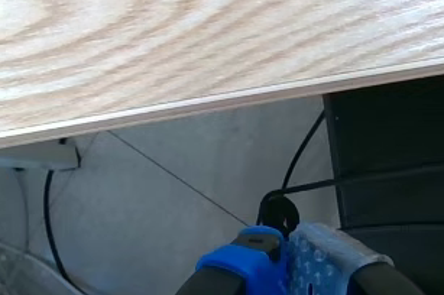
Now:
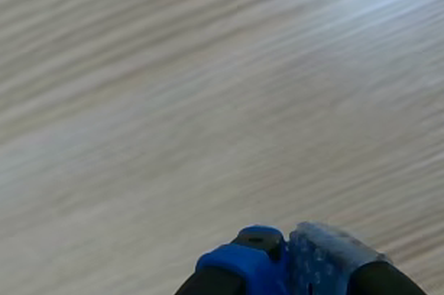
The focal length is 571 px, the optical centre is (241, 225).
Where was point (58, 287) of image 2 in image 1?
out of view
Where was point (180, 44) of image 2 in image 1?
out of view
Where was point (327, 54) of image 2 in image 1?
out of view
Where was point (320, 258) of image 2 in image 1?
on the gripper
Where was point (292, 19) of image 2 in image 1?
out of view
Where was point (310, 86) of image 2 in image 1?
out of view
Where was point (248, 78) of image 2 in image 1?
out of view
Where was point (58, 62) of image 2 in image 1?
out of view
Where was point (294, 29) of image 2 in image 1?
out of view
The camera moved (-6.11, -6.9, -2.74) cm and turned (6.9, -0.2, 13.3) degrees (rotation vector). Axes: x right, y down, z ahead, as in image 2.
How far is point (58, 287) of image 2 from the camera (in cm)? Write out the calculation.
In image 1: out of view, so can't triangulate
Estimated depth ≈ 16.2 cm
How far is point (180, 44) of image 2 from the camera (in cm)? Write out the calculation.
In image 1: out of view, so can't triangulate
Estimated depth ≈ 16.2 cm
